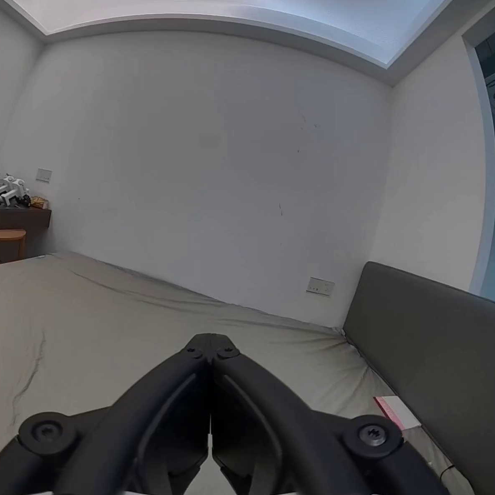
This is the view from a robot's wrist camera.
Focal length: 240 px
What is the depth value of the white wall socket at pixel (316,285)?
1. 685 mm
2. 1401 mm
2
